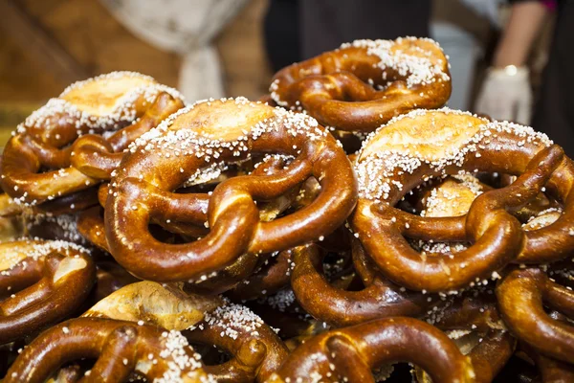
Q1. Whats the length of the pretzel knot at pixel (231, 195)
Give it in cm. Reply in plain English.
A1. Around 16.0 centimetres, longest side.

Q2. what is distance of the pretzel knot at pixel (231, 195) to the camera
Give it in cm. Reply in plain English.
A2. Estimated at 51.3 centimetres.

